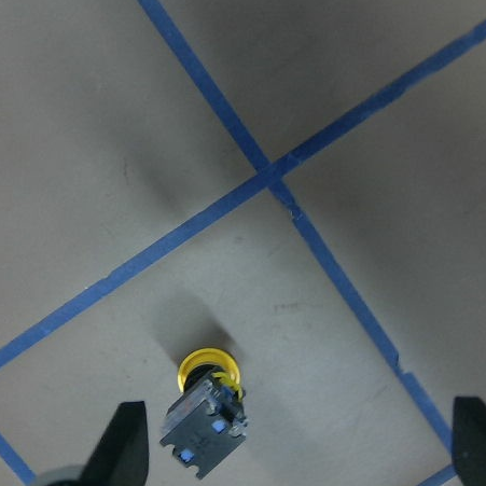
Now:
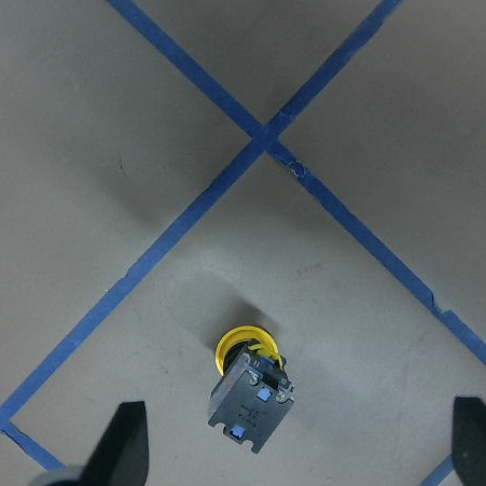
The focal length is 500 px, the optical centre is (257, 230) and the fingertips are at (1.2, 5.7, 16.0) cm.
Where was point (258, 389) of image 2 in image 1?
[213, 420]
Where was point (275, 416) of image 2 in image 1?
[225, 449]
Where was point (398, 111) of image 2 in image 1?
[401, 177]
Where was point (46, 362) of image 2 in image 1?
[13, 344]
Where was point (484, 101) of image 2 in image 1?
[484, 185]
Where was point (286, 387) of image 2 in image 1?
[240, 421]
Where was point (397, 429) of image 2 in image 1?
[338, 474]
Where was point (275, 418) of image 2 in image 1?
[224, 451]
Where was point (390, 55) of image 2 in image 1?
[405, 123]
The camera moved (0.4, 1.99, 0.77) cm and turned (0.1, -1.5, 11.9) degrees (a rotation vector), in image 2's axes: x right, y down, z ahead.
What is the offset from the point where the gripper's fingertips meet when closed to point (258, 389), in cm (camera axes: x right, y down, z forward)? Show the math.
Same point in image 1: (213, 420)
Lens distortion: small
Without the rotation = (213, 420) rotated by (-0.1, 1.5, -11.9) degrees = (266, 424)
Shift in y = 424 - 389 = 35 px
Pixels from centre = 424 - 230 = 194 px
Depth = (focal length * move down - pixels from centre * move ahead) / shift = (500 * 1.99 - 194 * 0.77) / 35 = (995 - 149.38) / 35 = 845.62 / 35 = 24.2 cm
Right of the camera = (x - centre x) * depth / focal length = (258 - 257) * 24.2 / 500 = 0.0 cm
Down from the camera = (y - centre y) * depth / focal length = (389 - 230) * 24.2 / 500 = 7.7 cm
Offset = (right, down, depth) - fingertips = (0.0, 7.7, 24.2) - (1.2, 5.7, 16.0) = (-1.2, 2.0, 8.2) cm
Would the fingertips close on that exact spot? no
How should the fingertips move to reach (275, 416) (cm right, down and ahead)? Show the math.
Same point in image 1: (225, 449)
Lens distortion: small
Without the rotation = (225, 449) rotated by (-0.1, 1.5, -11.9) degrees = (284, 451)
Shift in y = 451 - 416 = 35 px
Pixels from centre = 451 - 230 = 221 px
Depth = (focal length * move down - pixels from centre * move ahead) / shift = (500 * 1.99 - 221 * 0.77) / 35 = (995 - 170.17) / 35 = 824.83 / 35 = 23.6 cm
Right of the camera = (x - centre x) * depth / focal length = (275 - 257) * 23.6 / 500 = 0.8 cm
Down from the camera = (y - centre y) * depth / focal length = (416 - 230) * 23.6 / 500 = 8.8 cm
Offset = (right, down, depth) - fingertips = (0.8, 8.8, 23.6) - (1.2, 5.7, 16.0) = (-0.4, 3.1, 7.6) cm
Would the fingertips close on that exact spot? no
